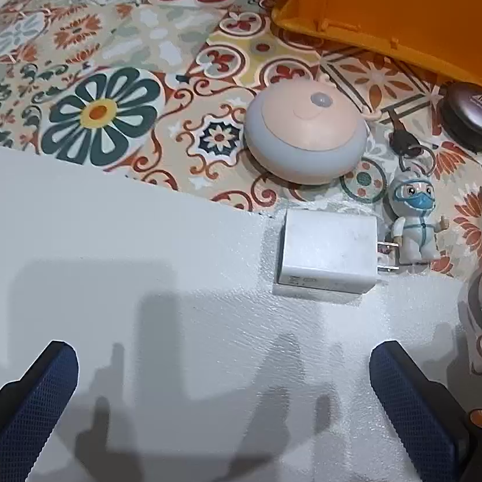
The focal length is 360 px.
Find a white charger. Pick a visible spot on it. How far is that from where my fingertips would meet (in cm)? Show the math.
Where the fingertips would meet: at (222, 336), depth ≈ 13.1 cm
White charger: at (329, 251), depth ≈ 16.1 cm
Ahead = object depth - fingertip depth = 16.1 - 13.1 = 3.0 cm
Right of the fingertips ≈ 5.0 cm
Down from the fingertips ≈ -3.2 cm
Distance = √(ahead² + right² + down²) = √(3.0² + 5.0² + (-3.2)²) = 6.7 cm
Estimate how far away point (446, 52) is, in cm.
21.1
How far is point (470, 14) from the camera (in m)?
0.167
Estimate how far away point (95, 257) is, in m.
0.192
